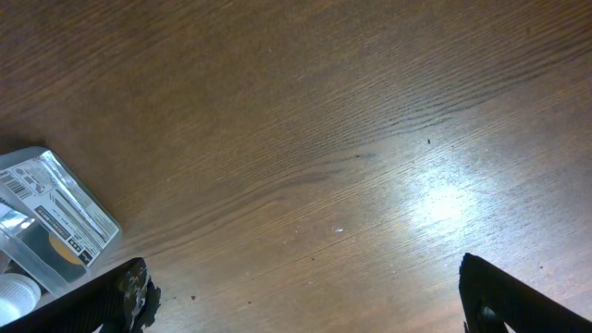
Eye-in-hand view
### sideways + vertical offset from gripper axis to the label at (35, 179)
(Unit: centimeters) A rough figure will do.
left by 20 centimetres and down by 3 centimetres

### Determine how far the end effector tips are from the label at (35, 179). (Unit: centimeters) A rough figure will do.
approx. 24 centimetres

